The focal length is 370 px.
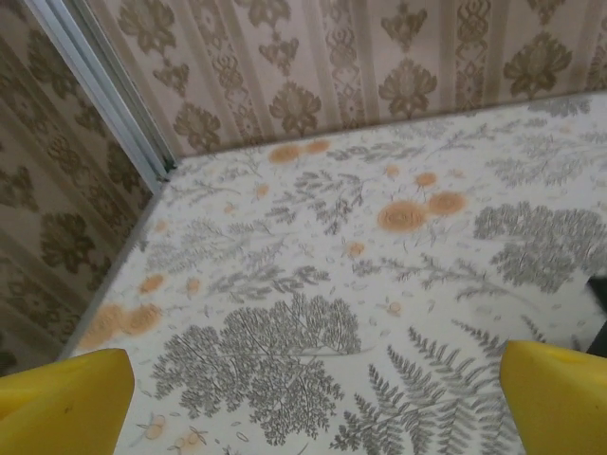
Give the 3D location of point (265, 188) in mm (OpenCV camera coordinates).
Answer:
(-46, -44, 407)

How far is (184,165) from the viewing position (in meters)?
0.48

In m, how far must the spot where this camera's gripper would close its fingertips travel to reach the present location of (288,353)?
0.17

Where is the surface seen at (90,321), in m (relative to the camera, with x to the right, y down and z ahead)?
(-0.193, 0.083, 0.326)

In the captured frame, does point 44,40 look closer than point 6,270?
No

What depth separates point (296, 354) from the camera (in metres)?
0.26

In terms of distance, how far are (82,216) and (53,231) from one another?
0.04 meters

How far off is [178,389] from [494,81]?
45.4 cm

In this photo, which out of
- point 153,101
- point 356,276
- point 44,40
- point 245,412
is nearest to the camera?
point 245,412

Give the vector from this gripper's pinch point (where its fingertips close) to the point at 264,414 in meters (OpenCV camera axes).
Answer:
(-0.029, 0.084, 0.139)

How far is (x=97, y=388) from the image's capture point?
3.20 inches

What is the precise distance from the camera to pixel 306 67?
17.35 inches

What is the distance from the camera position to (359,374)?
0.24m

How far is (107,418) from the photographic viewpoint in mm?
85

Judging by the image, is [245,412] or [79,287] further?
[79,287]

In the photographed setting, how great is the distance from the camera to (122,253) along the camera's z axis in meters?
0.40

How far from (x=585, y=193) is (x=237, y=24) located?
384mm

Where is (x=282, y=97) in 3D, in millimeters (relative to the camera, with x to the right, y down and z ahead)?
(-31, -167, 470)

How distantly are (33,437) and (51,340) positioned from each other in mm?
374

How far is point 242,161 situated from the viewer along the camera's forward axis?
0.46 metres

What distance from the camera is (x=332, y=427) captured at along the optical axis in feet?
0.71

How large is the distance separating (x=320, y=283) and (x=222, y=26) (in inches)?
12.50

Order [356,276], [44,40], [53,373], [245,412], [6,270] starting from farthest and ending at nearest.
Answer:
[44,40], [6,270], [356,276], [245,412], [53,373]

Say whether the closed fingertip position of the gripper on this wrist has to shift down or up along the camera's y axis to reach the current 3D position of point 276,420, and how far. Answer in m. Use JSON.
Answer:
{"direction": "down", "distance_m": 0.085}

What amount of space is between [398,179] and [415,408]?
0.21 meters

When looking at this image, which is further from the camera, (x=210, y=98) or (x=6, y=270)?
(x=210, y=98)

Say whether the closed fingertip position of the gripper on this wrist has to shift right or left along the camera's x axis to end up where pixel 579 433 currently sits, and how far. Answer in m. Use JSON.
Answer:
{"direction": "right", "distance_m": 0.049}
